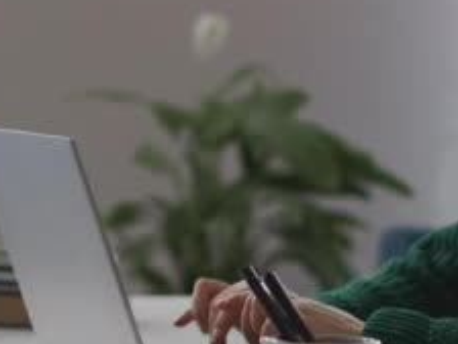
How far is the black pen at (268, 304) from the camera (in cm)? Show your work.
Edges: (251, 266), (298, 342)
Actual size parallel to the image plane ≈ 8.0 cm
Size in the image = sqrt((298 - 251)^2 + (342 - 266)^2) = 89 px
Focal length ≈ 2870 px
Depth = focal length * actual size / size in the image = 2870 * 8.0 / 89 = 258.0 cm
